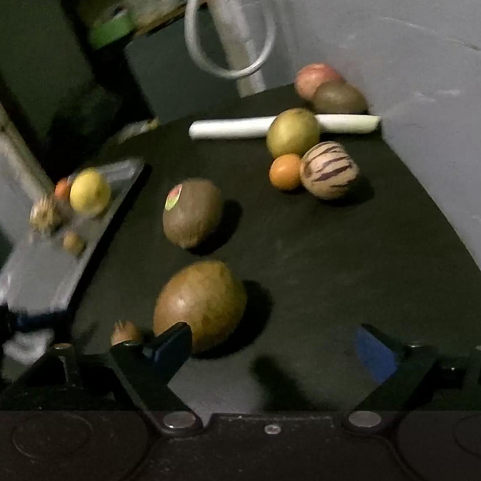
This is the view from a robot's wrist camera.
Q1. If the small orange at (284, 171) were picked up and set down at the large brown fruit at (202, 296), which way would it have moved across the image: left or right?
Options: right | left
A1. left

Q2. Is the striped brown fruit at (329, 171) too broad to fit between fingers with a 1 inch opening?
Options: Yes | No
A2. Yes

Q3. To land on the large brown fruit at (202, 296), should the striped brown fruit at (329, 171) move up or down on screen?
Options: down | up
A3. down

